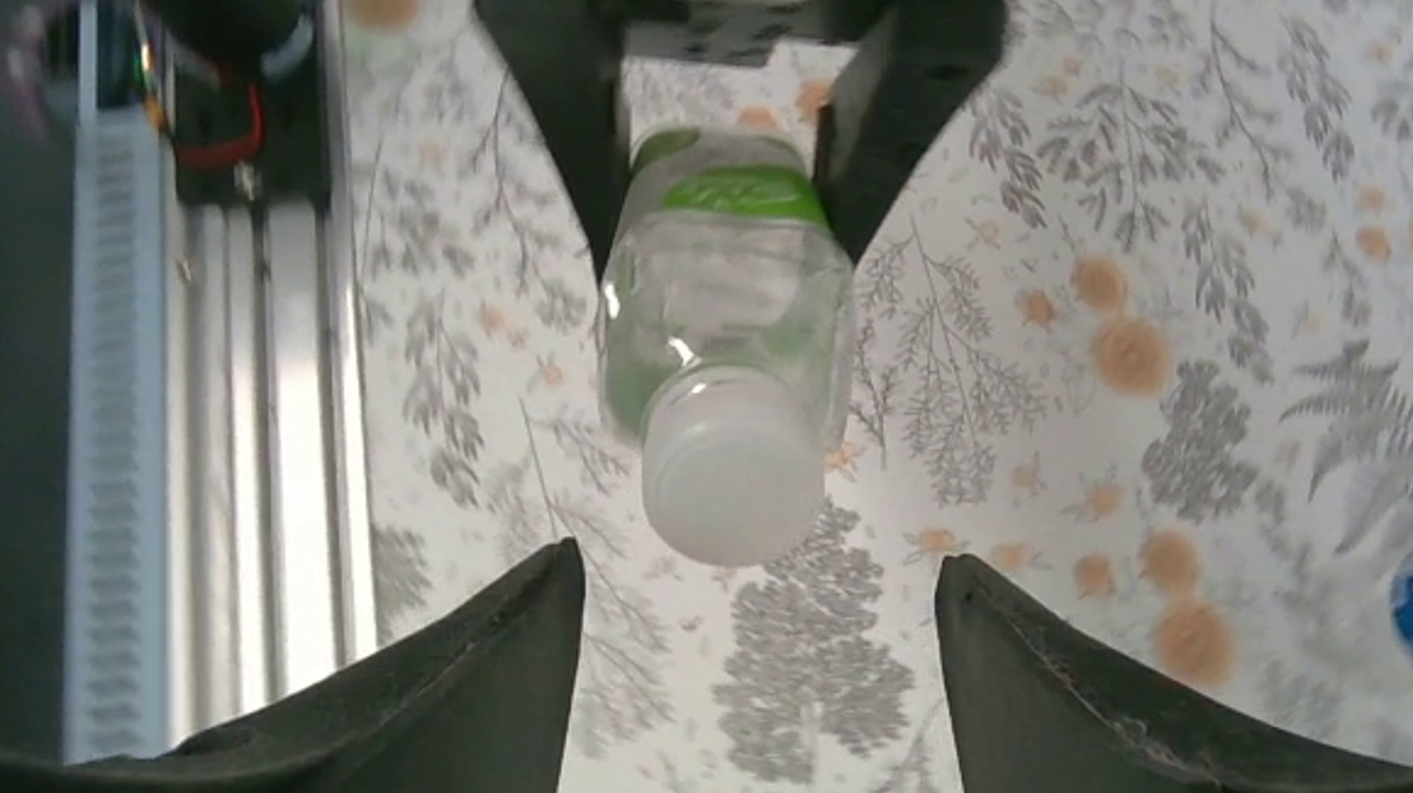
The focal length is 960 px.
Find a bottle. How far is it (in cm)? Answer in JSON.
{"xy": [726, 306], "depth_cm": 19.4}
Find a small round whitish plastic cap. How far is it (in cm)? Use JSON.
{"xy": [730, 447], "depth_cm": 16.5}
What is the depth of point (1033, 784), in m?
0.096
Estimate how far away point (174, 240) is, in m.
0.465
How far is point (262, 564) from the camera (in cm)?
43.0
